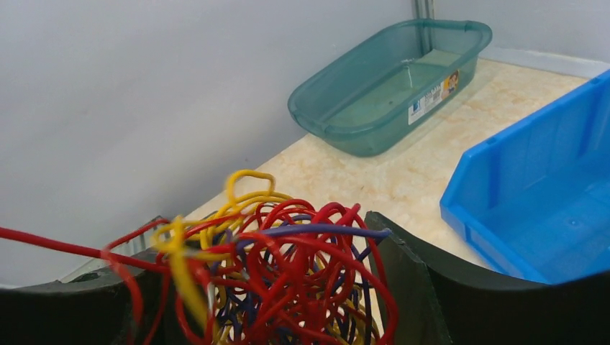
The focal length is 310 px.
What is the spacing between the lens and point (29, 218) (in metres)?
0.52

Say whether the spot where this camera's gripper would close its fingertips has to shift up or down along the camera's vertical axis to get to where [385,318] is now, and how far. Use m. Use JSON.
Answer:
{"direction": "down", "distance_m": 0.034}

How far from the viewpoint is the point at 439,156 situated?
48.5 centimetres

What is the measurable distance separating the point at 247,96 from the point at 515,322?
606 mm

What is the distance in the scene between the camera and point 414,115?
514 mm

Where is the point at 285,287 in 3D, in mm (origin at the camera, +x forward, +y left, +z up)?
(99, 6, -36)

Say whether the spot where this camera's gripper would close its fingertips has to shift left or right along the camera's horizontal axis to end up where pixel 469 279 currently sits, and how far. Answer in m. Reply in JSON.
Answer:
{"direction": "right", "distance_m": 0.041}

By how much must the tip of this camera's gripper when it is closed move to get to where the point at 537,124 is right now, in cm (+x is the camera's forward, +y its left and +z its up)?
(18.2, -25.4, 7.4)

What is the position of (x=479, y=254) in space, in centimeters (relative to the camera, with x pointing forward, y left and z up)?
(34.4, -19.4, -8.9)

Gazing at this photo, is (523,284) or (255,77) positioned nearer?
(523,284)

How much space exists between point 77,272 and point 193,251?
0.65 m

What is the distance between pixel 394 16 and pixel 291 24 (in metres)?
0.26

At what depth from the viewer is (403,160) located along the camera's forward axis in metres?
0.51

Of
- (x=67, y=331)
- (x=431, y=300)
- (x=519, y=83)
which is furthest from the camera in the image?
(x=519, y=83)

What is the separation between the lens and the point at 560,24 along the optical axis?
20.36 inches

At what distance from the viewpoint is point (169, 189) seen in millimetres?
618

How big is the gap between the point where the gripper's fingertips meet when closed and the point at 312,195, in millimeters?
377

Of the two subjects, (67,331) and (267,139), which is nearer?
(67,331)

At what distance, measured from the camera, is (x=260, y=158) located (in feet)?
2.25

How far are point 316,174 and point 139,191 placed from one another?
339 millimetres

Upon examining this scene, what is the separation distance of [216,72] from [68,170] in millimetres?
298

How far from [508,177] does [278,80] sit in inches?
17.27

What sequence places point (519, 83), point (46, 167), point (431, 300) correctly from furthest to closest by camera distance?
point (519, 83), point (46, 167), point (431, 300)

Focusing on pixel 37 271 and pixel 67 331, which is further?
pixel 37 271

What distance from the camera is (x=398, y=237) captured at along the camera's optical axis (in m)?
0.11

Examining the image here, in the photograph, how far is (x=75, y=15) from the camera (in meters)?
0.43

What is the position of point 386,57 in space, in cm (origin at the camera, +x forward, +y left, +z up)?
(70.3, -18.4, 26.7)
